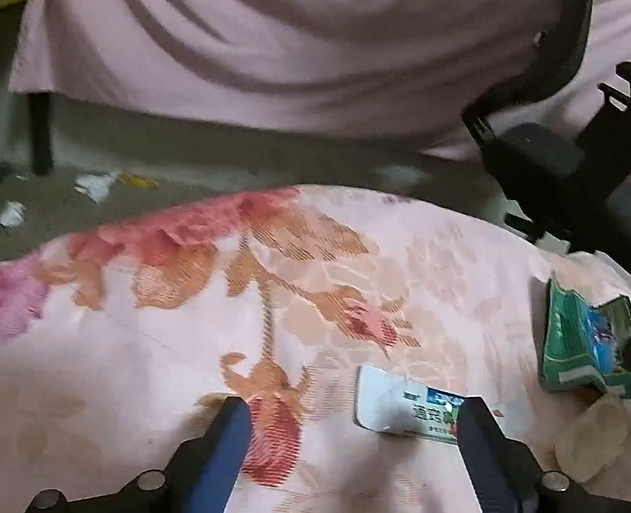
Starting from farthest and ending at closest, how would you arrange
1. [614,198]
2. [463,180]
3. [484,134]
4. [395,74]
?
[463,180] > [395,74] > [484,134] > [614,198]

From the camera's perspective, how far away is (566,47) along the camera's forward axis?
0.384 metres

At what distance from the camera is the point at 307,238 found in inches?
6.59

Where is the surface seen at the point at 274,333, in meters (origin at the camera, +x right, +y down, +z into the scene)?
(-0.015, 0.027, 0.135)

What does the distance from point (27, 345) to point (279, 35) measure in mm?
801

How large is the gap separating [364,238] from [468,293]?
0.057 metres

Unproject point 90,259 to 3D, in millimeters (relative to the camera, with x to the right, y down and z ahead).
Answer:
(-99, -1, 149)

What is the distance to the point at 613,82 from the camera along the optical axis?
72.7cm

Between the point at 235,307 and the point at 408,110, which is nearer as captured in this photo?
the point at 235,307

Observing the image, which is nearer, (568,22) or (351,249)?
(351,249)

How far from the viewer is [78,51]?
0.680m

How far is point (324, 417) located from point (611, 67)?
1.121 metres

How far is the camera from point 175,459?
0.076 m

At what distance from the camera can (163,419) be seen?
0.100 metres

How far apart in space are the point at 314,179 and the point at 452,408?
3.123 ft

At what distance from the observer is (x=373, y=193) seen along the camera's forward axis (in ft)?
0.701

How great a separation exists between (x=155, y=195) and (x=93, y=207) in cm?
17.9

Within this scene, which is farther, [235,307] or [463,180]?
[463,180]

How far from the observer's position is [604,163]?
1.215ft

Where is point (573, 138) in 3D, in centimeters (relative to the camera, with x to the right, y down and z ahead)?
(66.5, -33.6, 82.0)

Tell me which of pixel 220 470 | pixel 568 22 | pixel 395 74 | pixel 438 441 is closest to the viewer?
pixel 220 470

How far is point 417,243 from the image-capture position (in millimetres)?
183

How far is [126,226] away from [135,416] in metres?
0.102
